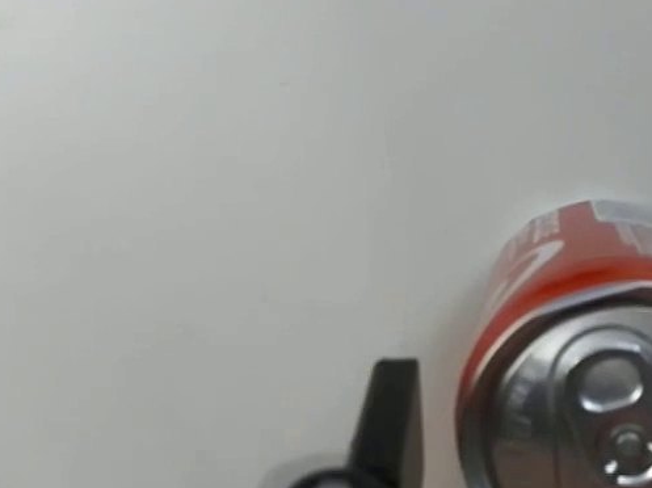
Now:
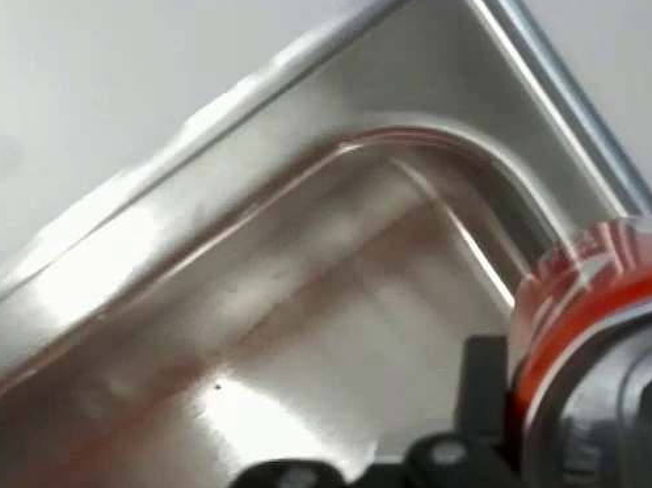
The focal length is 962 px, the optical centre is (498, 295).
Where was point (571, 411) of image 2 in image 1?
moved
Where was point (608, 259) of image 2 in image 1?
moved
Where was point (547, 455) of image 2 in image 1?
moved
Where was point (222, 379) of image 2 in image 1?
out of view
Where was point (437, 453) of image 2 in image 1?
on the gripper
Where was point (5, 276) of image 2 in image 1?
out of view
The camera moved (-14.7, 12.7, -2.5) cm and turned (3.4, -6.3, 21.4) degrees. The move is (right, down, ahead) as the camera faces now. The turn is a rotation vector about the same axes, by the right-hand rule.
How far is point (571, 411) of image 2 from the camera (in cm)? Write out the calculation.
Same point in image 1: it moved, so can't triangulate
Depth by eye ≈ 14.1 cm
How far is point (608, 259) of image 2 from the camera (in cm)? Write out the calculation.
Same point in image 1: it moved, so can't triangulate
Depth by eye ≈ 16.2 cm
